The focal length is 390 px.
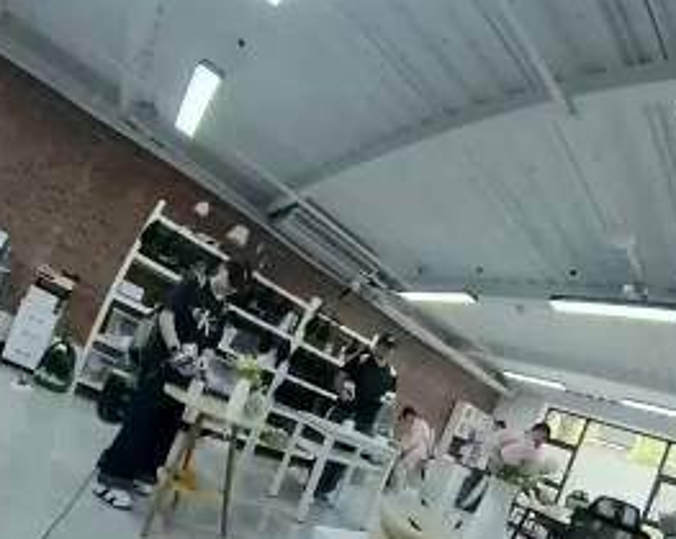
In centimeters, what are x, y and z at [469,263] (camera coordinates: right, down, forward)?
(137.4, -11.6, 415.0)

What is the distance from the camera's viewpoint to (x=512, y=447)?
66.4 cm

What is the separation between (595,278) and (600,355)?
1.642 meters

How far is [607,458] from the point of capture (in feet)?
11.586

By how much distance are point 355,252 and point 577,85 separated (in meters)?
3.671

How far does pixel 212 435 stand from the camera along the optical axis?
434.3cm

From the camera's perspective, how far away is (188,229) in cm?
466.7

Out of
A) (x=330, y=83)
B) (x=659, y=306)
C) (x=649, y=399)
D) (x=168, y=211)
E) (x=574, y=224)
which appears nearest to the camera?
(x=659, y=306)

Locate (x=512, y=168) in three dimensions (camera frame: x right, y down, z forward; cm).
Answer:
(112.6, -75.8, 258.2)

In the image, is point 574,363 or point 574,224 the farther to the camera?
point 574,363

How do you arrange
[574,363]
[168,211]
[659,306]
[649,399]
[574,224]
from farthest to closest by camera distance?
[168,211]
[574,363]
[649,399]
[574,224]
[659,306]

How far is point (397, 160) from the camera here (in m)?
3.036

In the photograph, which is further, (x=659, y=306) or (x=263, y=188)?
(x=263, y=188)

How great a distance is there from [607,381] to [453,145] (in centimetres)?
338.1

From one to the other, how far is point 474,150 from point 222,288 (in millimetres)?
1846

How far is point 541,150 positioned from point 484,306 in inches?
109.66

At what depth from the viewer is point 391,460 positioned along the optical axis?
309.4 cm

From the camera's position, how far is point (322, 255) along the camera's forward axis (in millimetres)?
5337

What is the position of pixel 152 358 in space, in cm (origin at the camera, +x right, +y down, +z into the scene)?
(-109.7, 44.8, 234.7)

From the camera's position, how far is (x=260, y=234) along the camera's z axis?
5.226 meters

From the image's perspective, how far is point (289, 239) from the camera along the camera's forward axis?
17.516 ft

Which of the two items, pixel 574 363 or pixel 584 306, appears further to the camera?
pixel 574 363

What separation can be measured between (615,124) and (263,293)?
12.749ft
